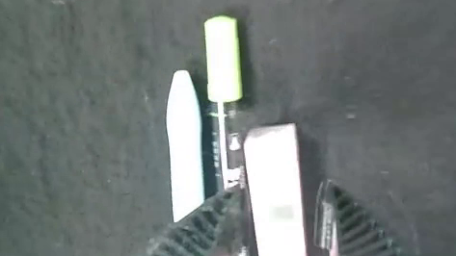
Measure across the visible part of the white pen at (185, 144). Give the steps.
Actual size ≈ 1.1 cm
Endpoints: (169, 146), (201, 144)
Apparent size = √((201 − 169)² + (146 − 144)²) = 32 px
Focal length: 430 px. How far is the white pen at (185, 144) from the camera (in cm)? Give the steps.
Distance = focal length × actual size ÷ apparent size = 430 × 1.1 ÷ 32 = 14.8 cm
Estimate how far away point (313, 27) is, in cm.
14.6
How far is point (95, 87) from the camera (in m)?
0.15
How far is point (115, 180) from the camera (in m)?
0.17
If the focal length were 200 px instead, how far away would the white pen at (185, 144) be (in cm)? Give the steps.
Distance = focal length × actual size ÷ apparent size = 200 × 1.1 ÷ 32 = 6.9 cm
